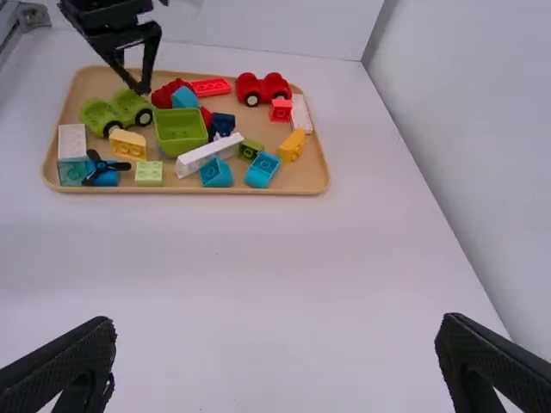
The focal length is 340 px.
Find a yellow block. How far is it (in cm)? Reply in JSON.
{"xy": [126, 144], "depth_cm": 43.8}
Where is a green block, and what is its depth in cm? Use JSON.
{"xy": [250, 148], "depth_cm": 48.2}
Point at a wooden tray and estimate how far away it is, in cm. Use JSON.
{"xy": [305, 176], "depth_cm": 50.3}
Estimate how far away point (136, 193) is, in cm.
43.0
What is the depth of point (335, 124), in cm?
60.3
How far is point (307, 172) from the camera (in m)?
0.51
